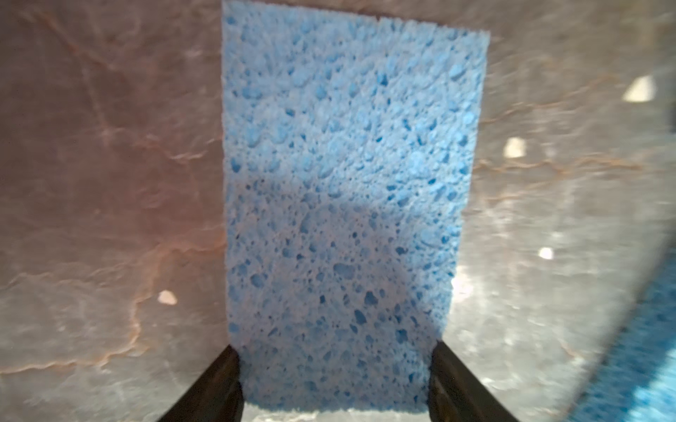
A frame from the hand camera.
From the lens, the blue sponge @ 343,174 is about 7.4 centimetres away.
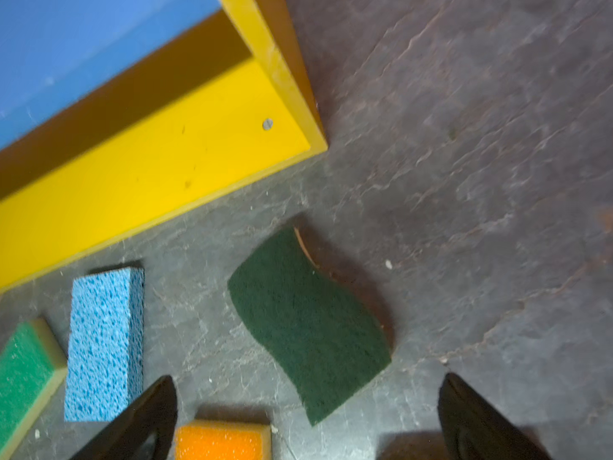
From the lens, the dark-green sponge @ 309,323 is about 19.6 centimetres away.
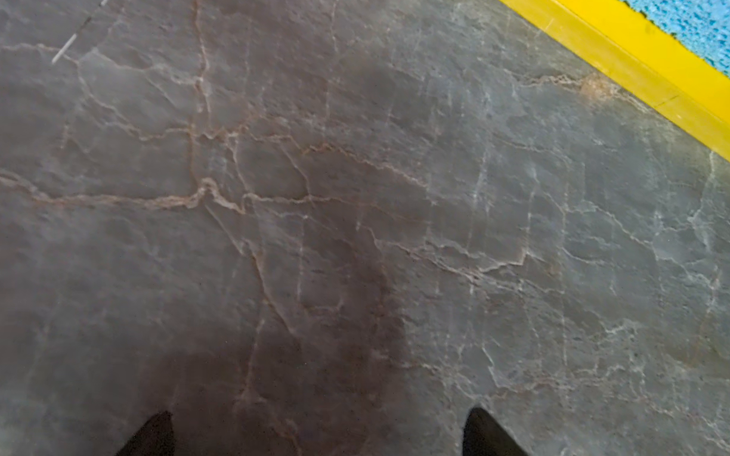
From the lens, the spot at pixel 205,108 is about 11.0 centimetres away.
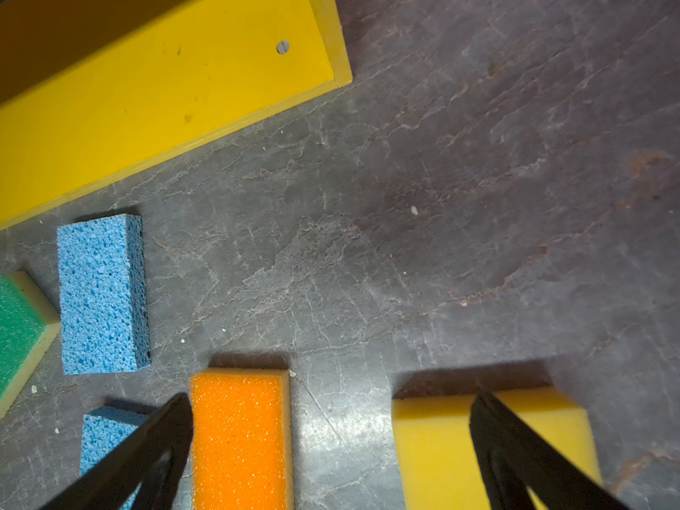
From the lens, the spot at pixel 386,138 is about 20.1 centimetres away.
